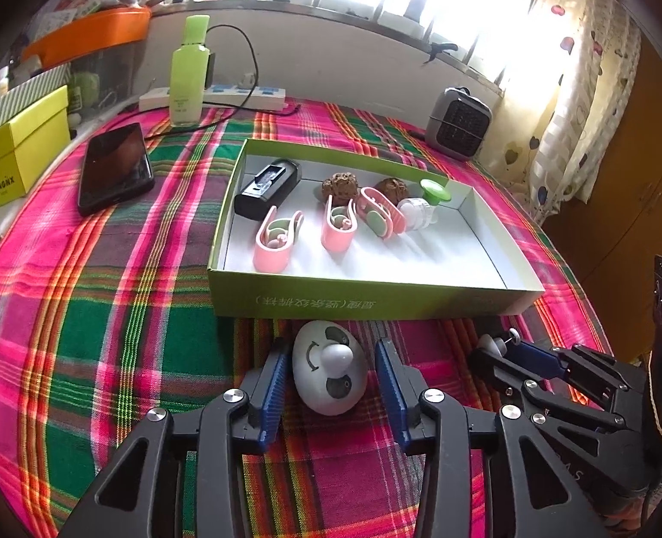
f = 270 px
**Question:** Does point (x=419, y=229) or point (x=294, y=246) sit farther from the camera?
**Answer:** point (x=419, y=229)

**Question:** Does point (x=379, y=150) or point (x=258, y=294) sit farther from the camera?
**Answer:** point (x=379, y=150)

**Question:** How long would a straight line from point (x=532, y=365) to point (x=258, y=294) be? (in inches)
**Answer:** around 7.0 inches

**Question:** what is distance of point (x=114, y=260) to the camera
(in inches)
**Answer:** around 5.1 inches

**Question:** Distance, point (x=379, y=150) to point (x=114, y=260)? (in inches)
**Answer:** around 12.7 inches

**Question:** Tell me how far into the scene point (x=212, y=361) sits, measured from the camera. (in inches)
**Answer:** around 4.4 inches

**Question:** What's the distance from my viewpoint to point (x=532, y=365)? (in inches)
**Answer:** around 5.2 inches

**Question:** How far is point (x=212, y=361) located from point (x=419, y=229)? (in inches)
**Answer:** around 7.7 inches

